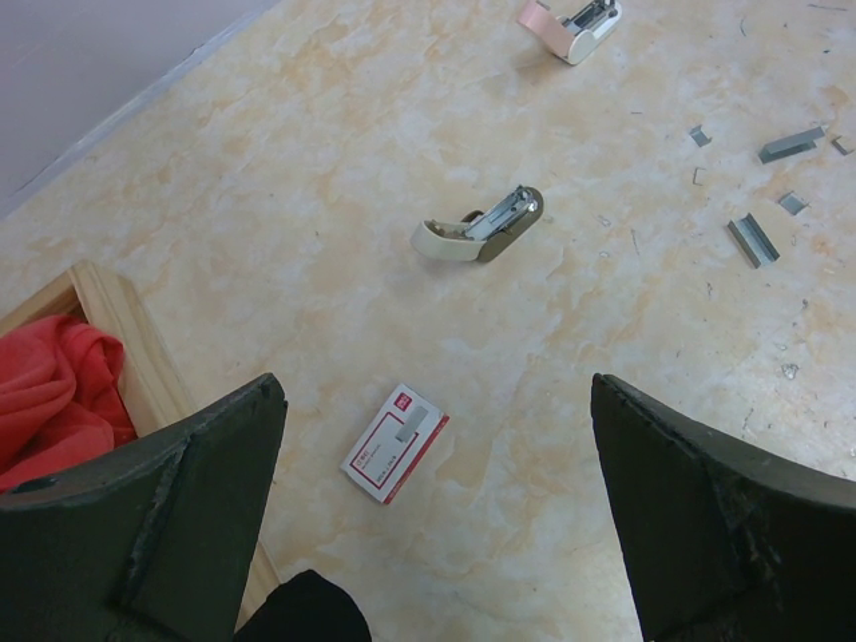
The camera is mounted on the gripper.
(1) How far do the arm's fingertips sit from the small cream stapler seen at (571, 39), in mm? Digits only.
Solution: 340
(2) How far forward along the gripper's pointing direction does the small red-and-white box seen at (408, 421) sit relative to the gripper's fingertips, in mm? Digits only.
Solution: 86
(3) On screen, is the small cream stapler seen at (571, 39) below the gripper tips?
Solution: no
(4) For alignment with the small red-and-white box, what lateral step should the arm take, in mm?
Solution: left by 19
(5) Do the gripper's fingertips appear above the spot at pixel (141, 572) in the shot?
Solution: yes
